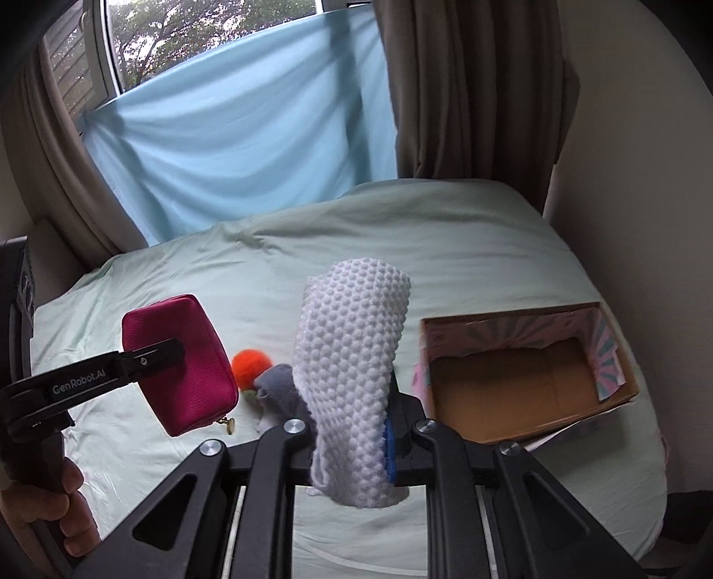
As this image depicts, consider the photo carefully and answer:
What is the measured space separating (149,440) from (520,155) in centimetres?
128.0

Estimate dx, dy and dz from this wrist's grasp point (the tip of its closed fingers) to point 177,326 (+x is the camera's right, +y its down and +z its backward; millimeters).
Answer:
(-132, -20, -40)

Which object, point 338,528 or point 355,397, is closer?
point 355,397

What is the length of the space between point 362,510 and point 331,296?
0.337 m

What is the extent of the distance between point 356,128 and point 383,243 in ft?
1.709

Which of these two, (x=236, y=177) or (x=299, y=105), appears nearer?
(x=299, y=105)

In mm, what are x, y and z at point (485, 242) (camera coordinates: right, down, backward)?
(293, -143, -563)

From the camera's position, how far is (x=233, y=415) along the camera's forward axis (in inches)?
15.95

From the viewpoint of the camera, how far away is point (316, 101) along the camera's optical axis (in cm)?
72.1

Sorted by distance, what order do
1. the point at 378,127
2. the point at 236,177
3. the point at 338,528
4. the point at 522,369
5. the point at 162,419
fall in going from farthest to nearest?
1. the point at 236,177
2. the point at 378,127
3. the point at 522,369
4. the point at 338,528
5. the point at 162,419

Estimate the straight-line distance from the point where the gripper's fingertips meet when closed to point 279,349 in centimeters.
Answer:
38.1

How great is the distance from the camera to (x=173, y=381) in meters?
0.154

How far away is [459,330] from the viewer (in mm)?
359

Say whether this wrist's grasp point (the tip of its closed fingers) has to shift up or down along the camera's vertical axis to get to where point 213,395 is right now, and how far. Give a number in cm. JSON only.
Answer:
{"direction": "down", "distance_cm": 2.8}

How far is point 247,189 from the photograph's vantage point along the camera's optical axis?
945 mm

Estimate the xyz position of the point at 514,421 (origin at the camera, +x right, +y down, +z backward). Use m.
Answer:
(0.231, 0.171, -0.326)

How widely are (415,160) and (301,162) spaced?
0.425 metres

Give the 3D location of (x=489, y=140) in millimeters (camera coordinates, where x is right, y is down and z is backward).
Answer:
(422, -522, -677)

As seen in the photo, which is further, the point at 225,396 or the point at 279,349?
the point at 279,349

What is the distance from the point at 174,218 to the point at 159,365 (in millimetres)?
1170

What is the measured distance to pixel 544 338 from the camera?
36.1 centimetres

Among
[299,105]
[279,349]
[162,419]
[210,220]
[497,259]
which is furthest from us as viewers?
[210,220]

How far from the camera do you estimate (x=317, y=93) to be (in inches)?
27.48

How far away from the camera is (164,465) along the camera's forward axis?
1.116 ft

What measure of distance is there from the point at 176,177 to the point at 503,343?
121.8cm

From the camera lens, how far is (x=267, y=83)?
0.644m

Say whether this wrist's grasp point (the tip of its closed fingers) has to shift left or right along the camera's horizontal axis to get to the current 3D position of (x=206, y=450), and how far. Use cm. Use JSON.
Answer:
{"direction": "left", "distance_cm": 4.5}
